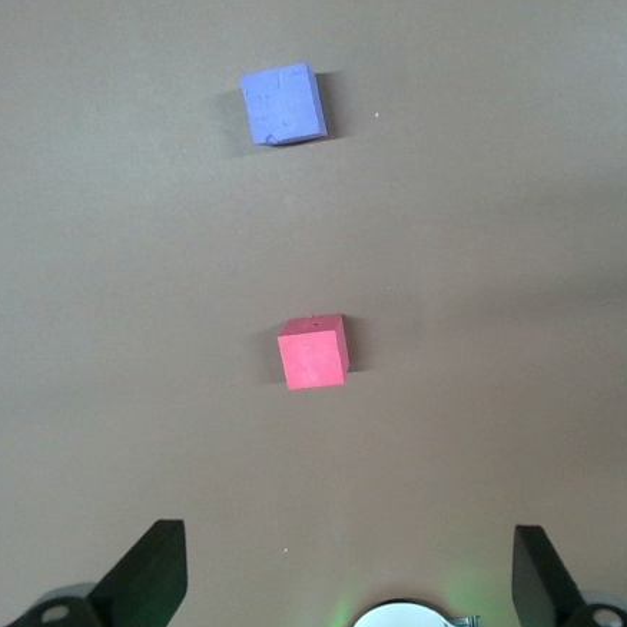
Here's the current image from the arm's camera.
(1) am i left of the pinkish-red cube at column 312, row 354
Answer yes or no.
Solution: No.
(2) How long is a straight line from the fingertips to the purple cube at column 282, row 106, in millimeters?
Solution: My estimate: 435 millimeters.
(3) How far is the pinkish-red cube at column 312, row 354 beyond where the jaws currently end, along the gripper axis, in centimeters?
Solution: 40.3 centimeters ahead.
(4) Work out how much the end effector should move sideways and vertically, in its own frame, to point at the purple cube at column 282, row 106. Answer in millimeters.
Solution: You'd move 81 millimeters left and 246 millimeters up.
